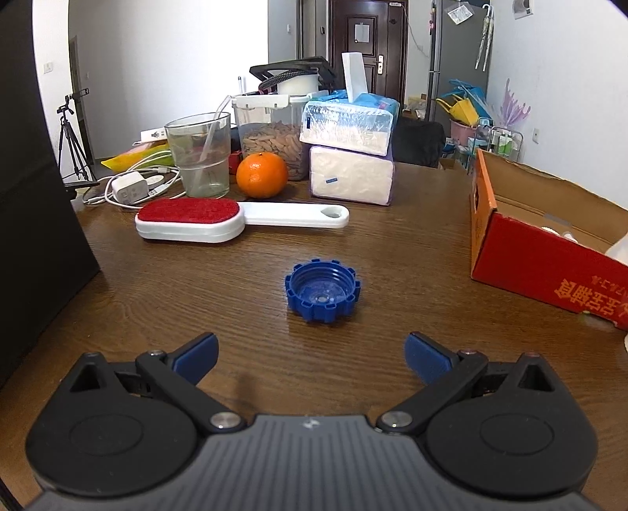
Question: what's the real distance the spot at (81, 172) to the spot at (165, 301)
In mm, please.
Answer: 2293

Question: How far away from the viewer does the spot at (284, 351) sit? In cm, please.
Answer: 18.9

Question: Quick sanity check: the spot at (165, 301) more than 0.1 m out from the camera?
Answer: Yes

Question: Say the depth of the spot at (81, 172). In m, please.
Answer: 1.647

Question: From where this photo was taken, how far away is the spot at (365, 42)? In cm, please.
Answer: 345.6

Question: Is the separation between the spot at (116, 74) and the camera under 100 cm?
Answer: No

